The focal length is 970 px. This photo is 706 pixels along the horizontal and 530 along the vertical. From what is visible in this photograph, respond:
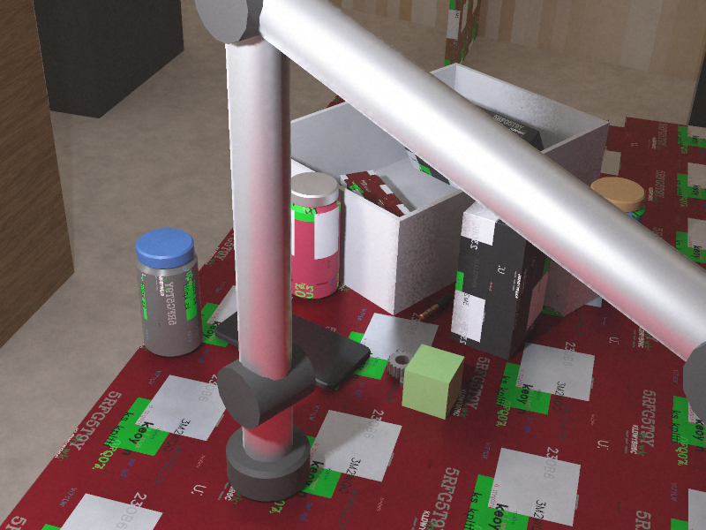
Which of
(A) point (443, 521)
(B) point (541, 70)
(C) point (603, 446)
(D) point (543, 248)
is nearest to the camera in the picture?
(D) point (543, 248)

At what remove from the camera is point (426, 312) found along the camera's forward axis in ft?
3.474

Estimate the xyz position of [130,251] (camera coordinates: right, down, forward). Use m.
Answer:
(-0.609, -0.037, 2.640)

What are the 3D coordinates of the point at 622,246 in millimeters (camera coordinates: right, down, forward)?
(137, -9, 492)

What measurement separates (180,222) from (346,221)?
178.0cm

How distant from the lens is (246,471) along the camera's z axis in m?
0.817

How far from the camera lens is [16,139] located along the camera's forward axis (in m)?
2.178

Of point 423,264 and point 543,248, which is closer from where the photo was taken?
point 543,248

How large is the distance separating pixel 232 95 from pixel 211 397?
0.386 meters

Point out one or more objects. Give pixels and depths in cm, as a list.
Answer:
- cube [432, 381]: 90.9 cm
- jar [315, 235]: 103.3 cm

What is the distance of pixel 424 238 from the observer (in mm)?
1045

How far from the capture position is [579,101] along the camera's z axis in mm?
3592

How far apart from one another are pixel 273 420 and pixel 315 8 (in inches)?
14.09

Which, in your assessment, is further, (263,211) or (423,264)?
(423,264)

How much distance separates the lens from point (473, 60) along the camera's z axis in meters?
3.905

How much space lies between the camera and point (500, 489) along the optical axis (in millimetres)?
852

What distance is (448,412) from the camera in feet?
3.066

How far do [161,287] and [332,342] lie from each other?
18.9cm
